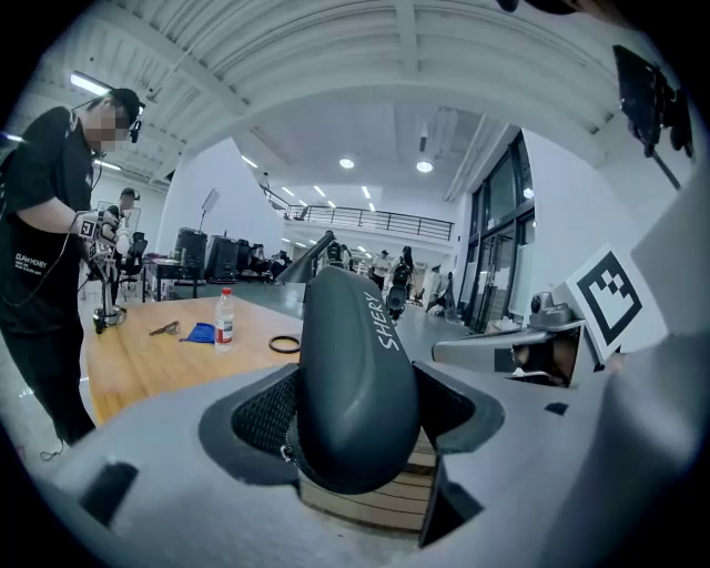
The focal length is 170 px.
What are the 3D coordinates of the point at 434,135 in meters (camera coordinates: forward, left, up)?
(3.298, -2.069, 3.857)

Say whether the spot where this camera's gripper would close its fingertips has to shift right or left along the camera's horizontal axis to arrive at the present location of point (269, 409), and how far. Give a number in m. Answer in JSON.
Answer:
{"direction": "left", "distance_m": 0.052}

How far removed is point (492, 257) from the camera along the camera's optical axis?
10.766 feet

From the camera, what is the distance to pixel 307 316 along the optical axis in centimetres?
11.8

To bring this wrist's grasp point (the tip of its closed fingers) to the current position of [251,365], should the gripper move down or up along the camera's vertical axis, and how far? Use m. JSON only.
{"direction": "down", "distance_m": 0.221}

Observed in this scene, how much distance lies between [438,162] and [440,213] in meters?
2.04

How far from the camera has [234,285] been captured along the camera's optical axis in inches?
133.56

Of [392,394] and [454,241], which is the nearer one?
[392,394]

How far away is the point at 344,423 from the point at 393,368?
1.52 inches

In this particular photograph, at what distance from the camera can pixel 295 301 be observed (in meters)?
3.44

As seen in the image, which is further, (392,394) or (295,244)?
(295,244)

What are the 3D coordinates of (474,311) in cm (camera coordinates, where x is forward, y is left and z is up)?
(388.2, -316.3, -74.9)

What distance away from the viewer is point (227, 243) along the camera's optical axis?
3.21m

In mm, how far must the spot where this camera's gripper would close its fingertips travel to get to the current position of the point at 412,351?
2366

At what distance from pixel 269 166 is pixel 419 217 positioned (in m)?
6.01

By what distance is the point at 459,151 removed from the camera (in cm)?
354.0

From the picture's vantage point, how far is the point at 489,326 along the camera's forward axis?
231.2 cm

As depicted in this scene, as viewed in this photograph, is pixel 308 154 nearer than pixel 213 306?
No

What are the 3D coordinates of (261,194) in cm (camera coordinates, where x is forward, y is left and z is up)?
(426.0, 278.2, 262.8)

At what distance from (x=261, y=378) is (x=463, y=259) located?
6.07m

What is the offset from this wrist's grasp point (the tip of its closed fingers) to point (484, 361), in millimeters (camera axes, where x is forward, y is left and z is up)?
(2, -100, -12)

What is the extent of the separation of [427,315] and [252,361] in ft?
16.20

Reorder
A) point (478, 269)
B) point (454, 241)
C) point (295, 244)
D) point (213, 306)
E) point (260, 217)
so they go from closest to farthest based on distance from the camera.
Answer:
point (213, 306), point (478, 269), point (260, 217), point (454, 241), point (295, 244)

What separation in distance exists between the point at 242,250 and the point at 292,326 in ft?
13.19

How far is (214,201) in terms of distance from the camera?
2307 millimetres

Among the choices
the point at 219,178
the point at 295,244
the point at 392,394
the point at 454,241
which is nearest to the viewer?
the point at 392,394

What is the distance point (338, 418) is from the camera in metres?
0.07
